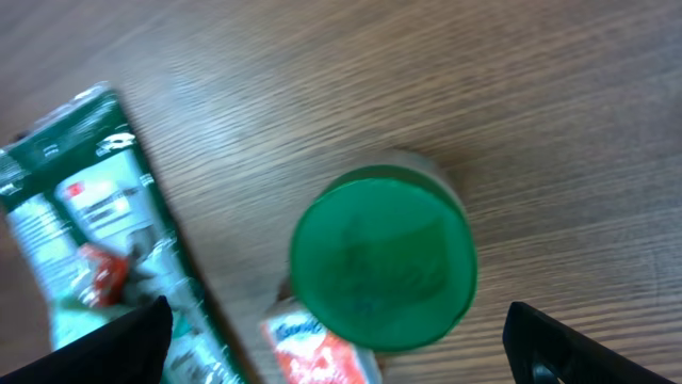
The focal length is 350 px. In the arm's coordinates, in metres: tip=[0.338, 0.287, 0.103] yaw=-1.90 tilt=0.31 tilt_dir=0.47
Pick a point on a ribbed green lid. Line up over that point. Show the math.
Ribbed green lid: pixel (385, 252)
Where the gripper would land: (354, 274)
Offset right in the image: about 0.010 m
Offset up in the image: about 0.010 m
Image right, in the arm's axes = (cos(yaw), sin(yaw)) = (cos(-1.90), sin(-1.90)) = (-0.323, -0.946)
Image up, in the arm's axes = (-sin(yaw), cos(yaw)) = (0.946, -0.323)
Move = offset right * image right + offset up * image up = 0.010 * (-0.323, -0.946) + 0.010 * (0.946, -0.323) = (0.006, -0.013) m
Goal = tip + move = (0.338, 0.287) + (0.006, -0.013) = (0.344, 0.274) m
Distance to move = sqrt(0.006^2 + (-0.013)^2) = 0.014 m
Lined up before the move (within 0.02 m)? 0.014 < 0.02, so yes
